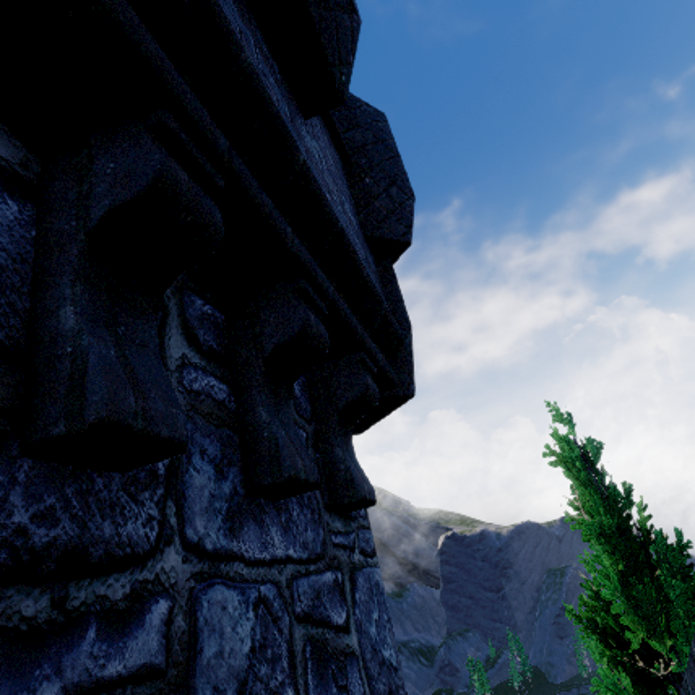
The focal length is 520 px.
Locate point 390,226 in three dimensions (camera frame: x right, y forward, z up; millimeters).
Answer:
(389, 4533, 1087)

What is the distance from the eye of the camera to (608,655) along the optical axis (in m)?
6.61

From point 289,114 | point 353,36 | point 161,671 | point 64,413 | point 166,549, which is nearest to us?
point 64,413

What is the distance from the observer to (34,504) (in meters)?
1.11

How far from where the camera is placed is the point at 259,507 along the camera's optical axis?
82.0 inches

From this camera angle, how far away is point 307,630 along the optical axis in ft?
7.14

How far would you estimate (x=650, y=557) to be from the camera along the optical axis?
21.9ft

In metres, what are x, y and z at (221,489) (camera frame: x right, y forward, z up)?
(-0.43, 1.85, -0.48)

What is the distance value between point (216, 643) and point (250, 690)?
0.23 metres

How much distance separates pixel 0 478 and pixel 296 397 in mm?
1911

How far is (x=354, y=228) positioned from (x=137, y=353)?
2752mm

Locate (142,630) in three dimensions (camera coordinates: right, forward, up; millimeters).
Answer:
(-482, 1302, -663)

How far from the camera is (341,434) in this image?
10.2ft

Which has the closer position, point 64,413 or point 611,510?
point 64,413

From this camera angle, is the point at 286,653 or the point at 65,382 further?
the point at 286,653

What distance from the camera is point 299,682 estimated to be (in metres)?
1.98

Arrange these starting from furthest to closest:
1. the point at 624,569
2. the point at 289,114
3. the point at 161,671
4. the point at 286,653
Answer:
the point at 624,569
the point at 289,114
the point at 286,653
the point at 161,671

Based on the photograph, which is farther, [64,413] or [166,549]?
[166,549]

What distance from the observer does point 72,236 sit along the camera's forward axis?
1.28 metres

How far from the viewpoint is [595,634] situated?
22.4ft

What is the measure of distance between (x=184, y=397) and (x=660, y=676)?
23.6ft

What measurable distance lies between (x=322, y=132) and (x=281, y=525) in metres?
2.83

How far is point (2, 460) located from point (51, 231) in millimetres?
571
